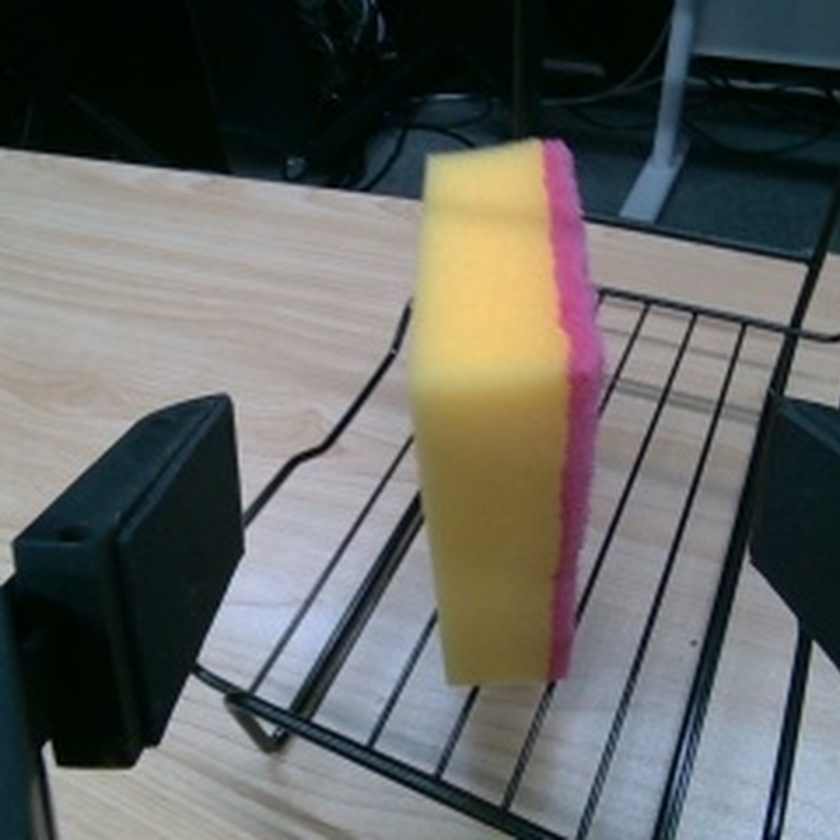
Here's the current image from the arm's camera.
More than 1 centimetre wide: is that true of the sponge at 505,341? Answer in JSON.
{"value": true}

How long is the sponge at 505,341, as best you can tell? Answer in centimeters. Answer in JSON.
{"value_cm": 12.2}

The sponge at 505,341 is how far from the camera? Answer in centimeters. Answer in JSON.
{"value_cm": 11.7}

